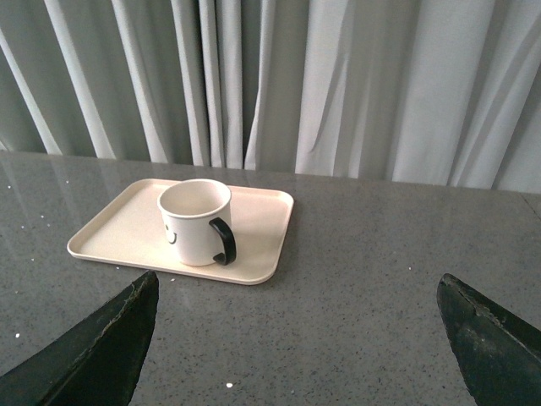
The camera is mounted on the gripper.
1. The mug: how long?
approx. 12.0 centimetres
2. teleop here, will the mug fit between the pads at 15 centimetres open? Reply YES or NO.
YES
